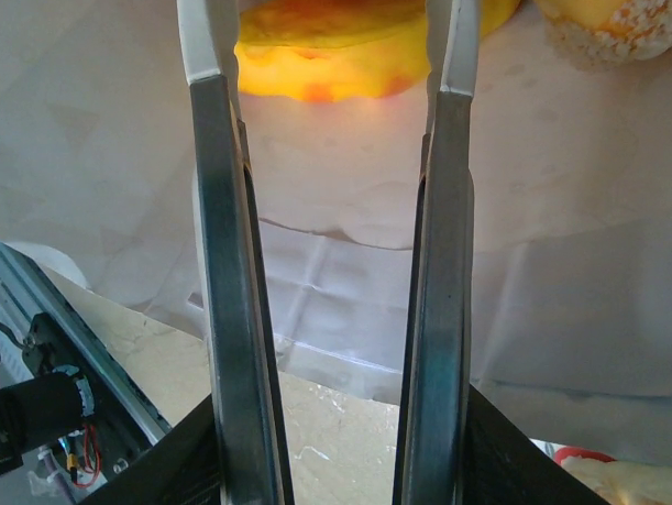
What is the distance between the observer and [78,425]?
418 mm

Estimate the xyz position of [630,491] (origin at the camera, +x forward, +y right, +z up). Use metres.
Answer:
(0.186, 0.128, -0.103)

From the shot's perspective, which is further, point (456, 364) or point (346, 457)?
point (346, 457)

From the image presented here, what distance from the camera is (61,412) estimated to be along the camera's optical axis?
39.7cm

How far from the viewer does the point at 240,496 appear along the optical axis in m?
0.066

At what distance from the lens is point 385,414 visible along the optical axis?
27.7cm

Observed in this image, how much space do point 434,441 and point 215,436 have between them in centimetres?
3.9

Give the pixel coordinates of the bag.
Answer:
(558, 206)

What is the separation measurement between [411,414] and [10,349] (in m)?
0.596

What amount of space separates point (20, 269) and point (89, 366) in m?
0.161

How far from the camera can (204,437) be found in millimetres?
75

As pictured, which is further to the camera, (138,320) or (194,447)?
(138,320)

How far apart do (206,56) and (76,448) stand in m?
0.495

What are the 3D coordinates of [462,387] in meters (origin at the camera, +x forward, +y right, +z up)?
(0.070, 0.021, -0.022)

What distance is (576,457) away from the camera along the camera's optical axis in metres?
0.217

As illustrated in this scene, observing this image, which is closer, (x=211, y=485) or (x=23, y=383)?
(x=211, y=485)

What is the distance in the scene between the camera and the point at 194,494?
0.242 feet

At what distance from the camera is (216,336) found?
6.9cm
